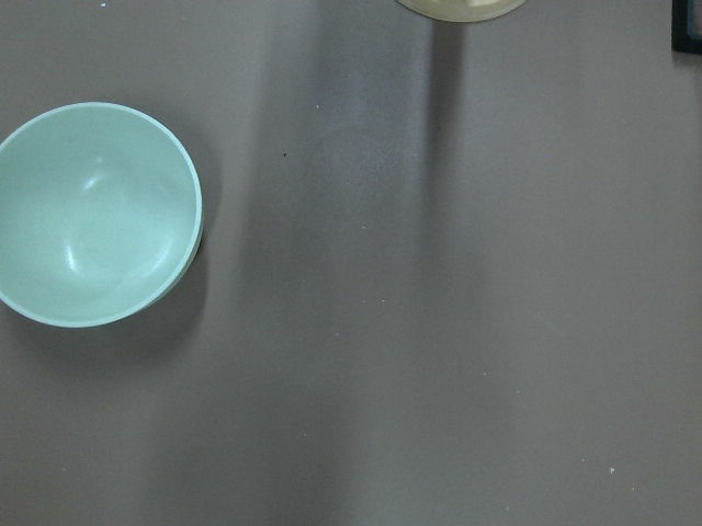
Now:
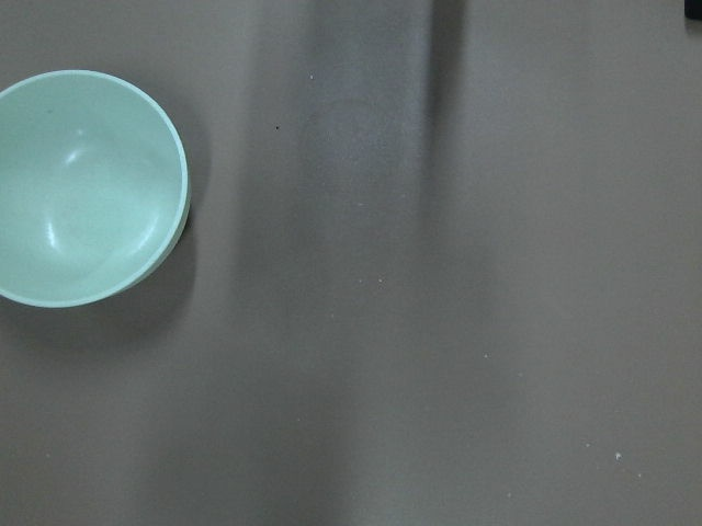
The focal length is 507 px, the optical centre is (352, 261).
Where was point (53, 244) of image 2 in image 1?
[71, 266]
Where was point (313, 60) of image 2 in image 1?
[319, 91]
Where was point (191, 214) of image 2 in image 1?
[203, 237]
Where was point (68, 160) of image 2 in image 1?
[86, 186]
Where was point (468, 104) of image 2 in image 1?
[467, 132]
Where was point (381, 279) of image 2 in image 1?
[383, 300]
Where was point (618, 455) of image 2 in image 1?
[611, 469]
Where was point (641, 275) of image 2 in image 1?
[632, 296]
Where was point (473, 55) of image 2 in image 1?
[471, 86]
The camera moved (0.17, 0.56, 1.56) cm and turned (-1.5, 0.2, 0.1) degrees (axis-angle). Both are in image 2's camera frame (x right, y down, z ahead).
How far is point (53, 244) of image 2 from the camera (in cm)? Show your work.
Same point in image 1: (71, 266)
Lens distortion: small
Without the rotation = (71, 266) rotated by (1.5, -0.2, -0.1) degrees = (69, 253)
Shift in x = 69 - 53 = 16 px
Pixels from centre = 69 - 352 = -283 px
Depth = (focal length * move right - pixels from centre * move ahead) / shift = (507 * 0.17 - (-283) * 1.56) / 16 = (86.19 - (-441.48)) / 16 = 527.67 / 16 = 33.0 cm
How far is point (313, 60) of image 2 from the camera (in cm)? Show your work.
Same point in image 1: (319, 91)
Lens distortion: small
Without the rotation = (319, 91) rotated by (1.5, -0.2, -0.1) degrees = (317, 76)
Shift in y = 76 - 60 = 16 px
Pixels from centre = 76 - 261 = -185 px
Depth = (focal length * move down - pixels from centre * move ahead) / shift = (507 * 0.56 - (-185) * 1.56) / 16 = (283.92 - (-288.6)) / 16 = 572.52 / 16 = 35.8 cm
